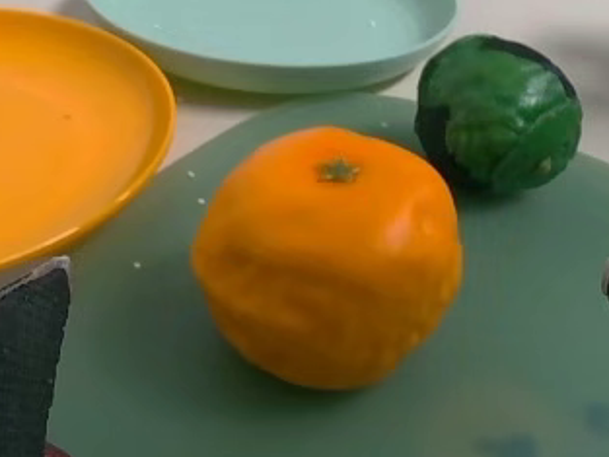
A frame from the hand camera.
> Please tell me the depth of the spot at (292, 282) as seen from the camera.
~182 millimeters
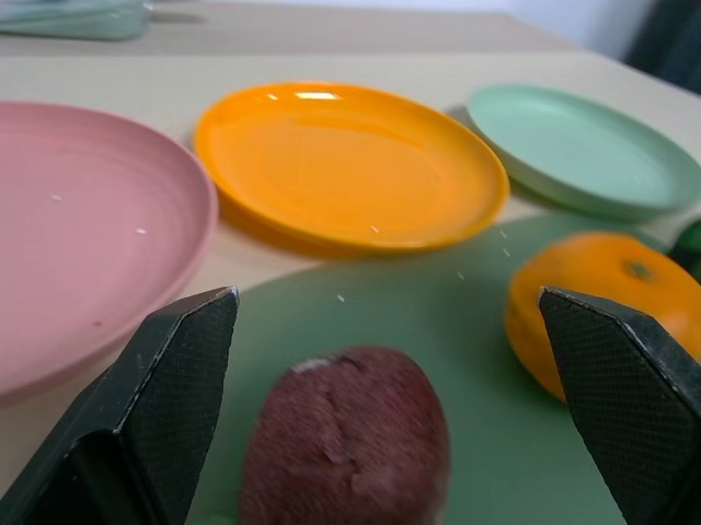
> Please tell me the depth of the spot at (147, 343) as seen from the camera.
~68 millimeters
